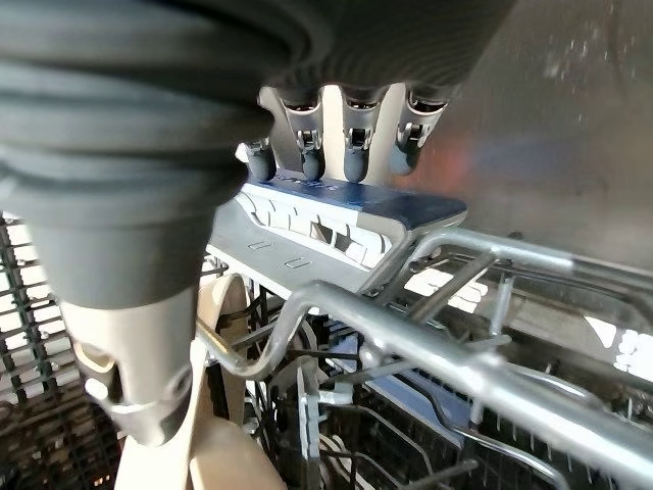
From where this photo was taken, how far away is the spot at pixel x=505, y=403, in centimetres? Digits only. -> 6.4
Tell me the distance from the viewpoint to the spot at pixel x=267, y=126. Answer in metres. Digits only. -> 0.070
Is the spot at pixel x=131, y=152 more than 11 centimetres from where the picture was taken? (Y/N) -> N.
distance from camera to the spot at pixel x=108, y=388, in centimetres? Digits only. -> 7.6
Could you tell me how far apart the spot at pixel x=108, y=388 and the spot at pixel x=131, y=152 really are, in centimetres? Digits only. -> 5.6
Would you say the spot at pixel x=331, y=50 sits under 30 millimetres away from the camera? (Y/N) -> N.
